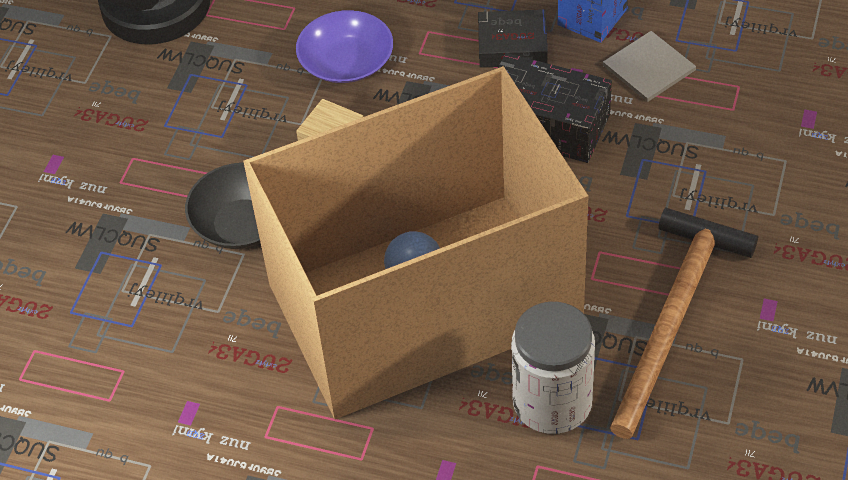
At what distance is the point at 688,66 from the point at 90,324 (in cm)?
79.2

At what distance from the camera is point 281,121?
6.924 ft

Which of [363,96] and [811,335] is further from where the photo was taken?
[363,96]

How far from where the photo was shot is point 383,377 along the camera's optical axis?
5.983 feet

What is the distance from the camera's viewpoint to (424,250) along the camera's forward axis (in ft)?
6.219

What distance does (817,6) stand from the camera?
218.2cm

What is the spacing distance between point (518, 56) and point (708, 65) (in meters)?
0.247

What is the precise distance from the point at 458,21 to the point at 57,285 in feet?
2.021

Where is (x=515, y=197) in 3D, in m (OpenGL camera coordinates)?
(0.105, 0.049, -1.970)

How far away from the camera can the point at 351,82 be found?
2144 millimetres

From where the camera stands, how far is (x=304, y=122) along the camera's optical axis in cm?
203.0

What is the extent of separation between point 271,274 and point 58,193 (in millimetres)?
323

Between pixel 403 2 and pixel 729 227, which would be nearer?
pixel 729 227

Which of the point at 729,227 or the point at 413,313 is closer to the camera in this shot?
the point at 413,313

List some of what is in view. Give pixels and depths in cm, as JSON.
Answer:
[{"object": "tile", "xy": [649, 66], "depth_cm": 212.5}, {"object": "jar", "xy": [553, 367], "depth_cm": 171.8}]

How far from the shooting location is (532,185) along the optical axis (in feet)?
6.196

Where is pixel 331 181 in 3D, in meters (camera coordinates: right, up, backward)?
(-0.101, 0.064, -1.862)

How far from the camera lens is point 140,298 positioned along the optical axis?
1.957 meters
